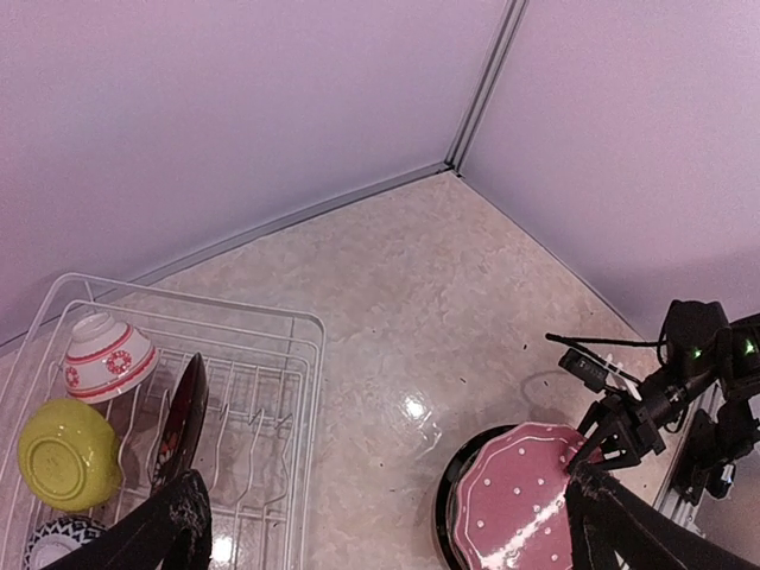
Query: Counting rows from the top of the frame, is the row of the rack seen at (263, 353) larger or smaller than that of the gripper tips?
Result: smaller
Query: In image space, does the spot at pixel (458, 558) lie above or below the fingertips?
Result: below
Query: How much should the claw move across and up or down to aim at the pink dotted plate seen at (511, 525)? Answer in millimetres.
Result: right 136 millimetres, down 305 millimetres
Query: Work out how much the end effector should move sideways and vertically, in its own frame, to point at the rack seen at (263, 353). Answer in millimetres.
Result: left 146 millimetres, down 209 millimetres
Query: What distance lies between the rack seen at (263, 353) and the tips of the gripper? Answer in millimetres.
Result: roughly 436 millimetres
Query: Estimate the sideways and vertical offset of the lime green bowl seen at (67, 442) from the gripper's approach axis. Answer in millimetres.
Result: left 269 millimetres, down 152 millimetres
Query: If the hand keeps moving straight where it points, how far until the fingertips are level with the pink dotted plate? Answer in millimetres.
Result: roughly 166 millimetres
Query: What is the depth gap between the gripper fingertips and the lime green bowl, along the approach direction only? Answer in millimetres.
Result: roughly 123 millimetres
